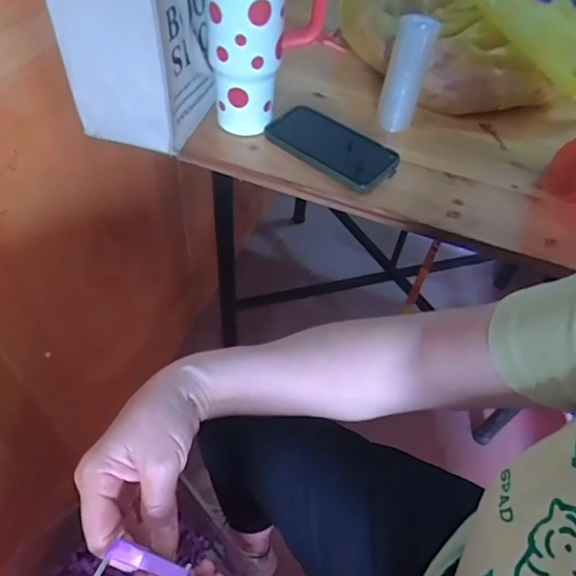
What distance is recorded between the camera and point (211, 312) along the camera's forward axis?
1305 mm

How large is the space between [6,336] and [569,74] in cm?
85.2

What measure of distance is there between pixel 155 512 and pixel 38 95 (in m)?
0.524

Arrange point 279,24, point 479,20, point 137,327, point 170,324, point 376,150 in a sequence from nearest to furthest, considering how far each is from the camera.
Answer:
point 279,24, point 376,150, point 479,20, point 137,327, point 170,324

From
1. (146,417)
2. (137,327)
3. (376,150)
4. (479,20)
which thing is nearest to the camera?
(146,417)

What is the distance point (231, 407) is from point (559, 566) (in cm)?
22.8

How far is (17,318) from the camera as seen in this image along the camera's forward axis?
2.092ft

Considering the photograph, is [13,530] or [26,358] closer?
[26,358]

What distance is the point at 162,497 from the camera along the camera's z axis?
30.8 cm

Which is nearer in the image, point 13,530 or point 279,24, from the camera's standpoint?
point 279,24

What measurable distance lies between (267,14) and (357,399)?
0.395m

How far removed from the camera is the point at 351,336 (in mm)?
392

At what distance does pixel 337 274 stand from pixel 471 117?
2.759 feet

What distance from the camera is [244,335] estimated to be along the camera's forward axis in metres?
1.220

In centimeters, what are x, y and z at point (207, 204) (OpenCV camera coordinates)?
(-18.0, -18.7, 106.7)

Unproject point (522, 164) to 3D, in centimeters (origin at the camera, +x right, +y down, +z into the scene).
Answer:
(30.5, -16.0, 62.2)

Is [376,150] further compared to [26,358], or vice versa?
[26,358]

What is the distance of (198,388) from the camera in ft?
1.154

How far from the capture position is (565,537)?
0.804 feet

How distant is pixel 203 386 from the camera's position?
13.91 inches

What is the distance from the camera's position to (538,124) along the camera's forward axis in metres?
0.698

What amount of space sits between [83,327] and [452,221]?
613 millimetres

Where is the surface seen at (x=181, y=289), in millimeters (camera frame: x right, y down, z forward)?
(-270, 3, 1210)
